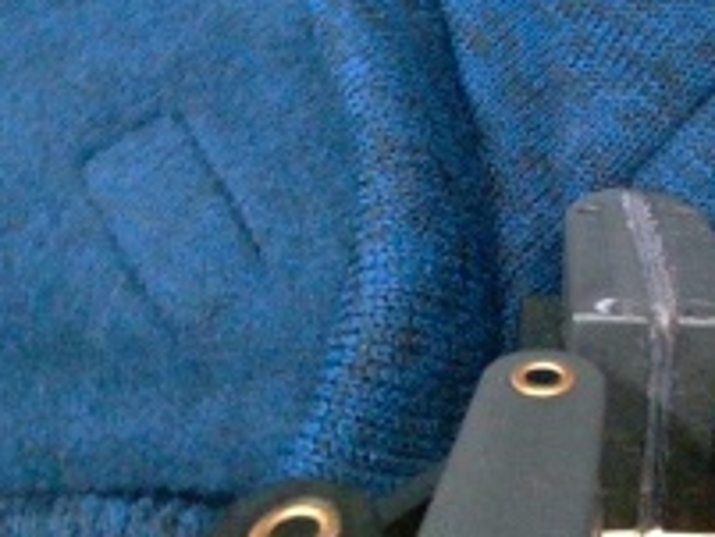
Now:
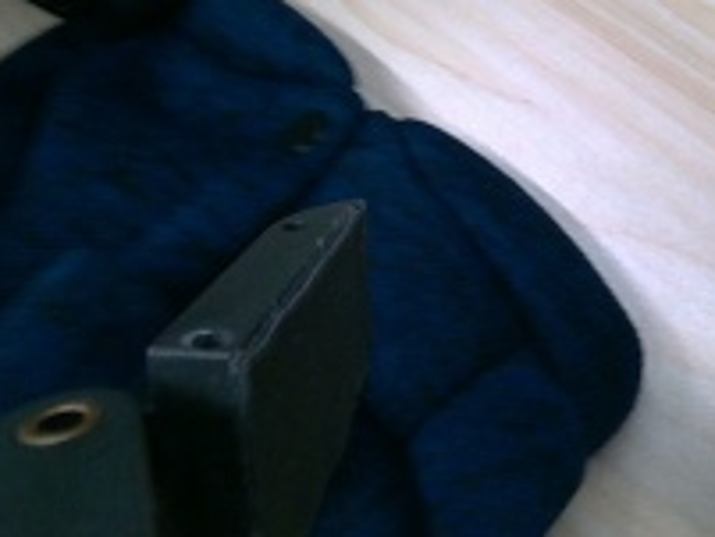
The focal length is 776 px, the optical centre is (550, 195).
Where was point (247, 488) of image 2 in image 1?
on the gripper
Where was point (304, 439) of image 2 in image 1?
on the gripper
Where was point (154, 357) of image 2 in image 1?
on the gripper
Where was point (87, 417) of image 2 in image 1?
on the gripper
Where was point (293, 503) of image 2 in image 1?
on the gripper
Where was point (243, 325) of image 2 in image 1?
on the gripper
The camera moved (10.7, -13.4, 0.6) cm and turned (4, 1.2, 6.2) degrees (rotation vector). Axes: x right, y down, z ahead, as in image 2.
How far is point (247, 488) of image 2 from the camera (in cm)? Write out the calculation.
In image 1: it moves with the camera, so can't triangulate
Depth ≈ 6.4 cm
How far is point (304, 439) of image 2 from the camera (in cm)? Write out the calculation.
In image 1: it moves with the camera, so can't triangulate
Depth ≈ 7.4 cm
